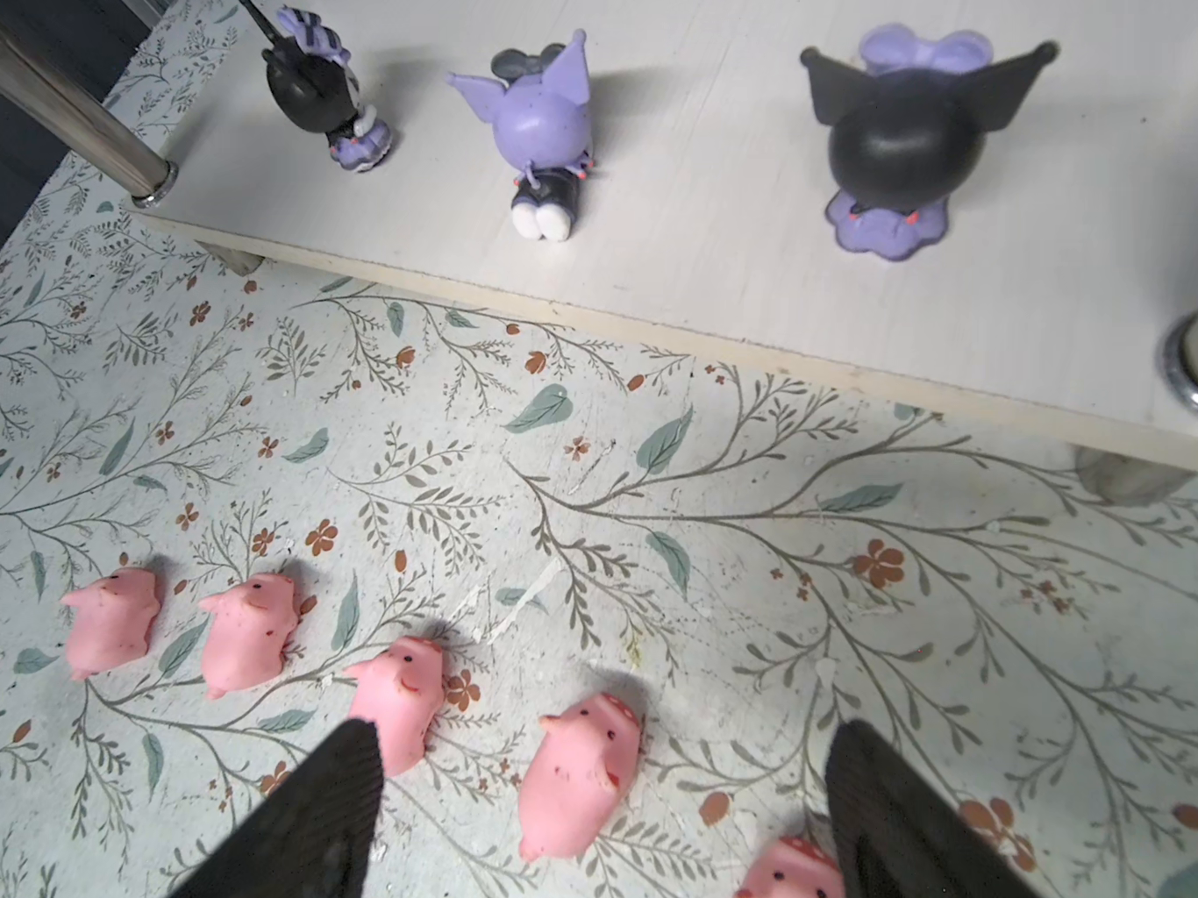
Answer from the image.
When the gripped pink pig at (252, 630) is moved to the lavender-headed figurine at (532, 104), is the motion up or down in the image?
up

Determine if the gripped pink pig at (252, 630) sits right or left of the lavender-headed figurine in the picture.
left

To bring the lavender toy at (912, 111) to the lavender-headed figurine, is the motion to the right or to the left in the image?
left

